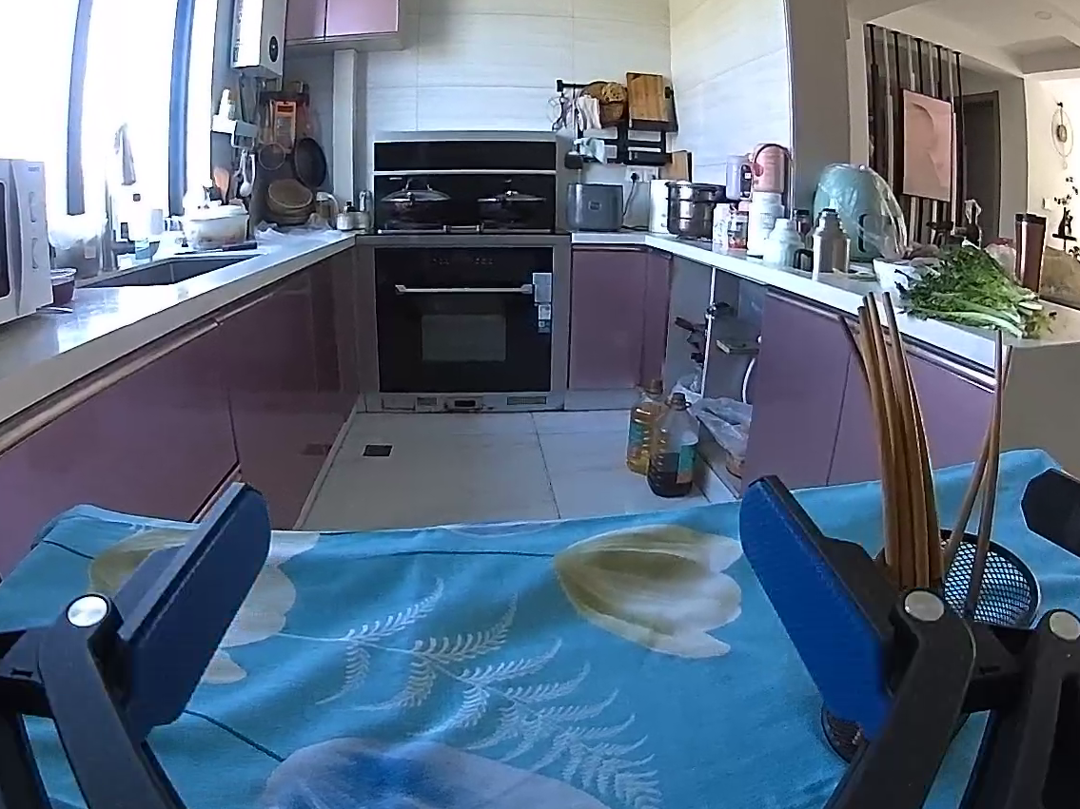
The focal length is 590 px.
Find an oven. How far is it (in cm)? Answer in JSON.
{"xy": [468, 312], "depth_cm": 245.3}
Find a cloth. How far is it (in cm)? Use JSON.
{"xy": [558, 728], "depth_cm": 23.3}
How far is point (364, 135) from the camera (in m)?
2.775
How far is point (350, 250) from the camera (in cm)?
235.9
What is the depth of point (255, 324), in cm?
127.1
